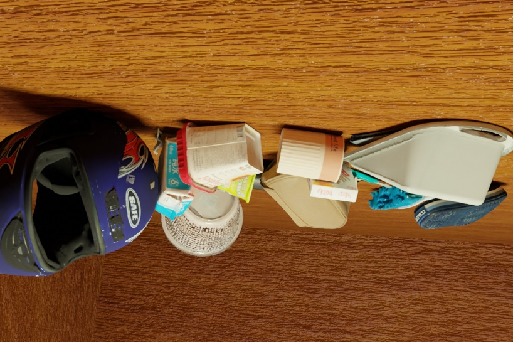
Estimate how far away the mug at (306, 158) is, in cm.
101.0
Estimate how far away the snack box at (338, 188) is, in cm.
107.5
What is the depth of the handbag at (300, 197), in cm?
124.0
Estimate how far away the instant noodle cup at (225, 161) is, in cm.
101.4
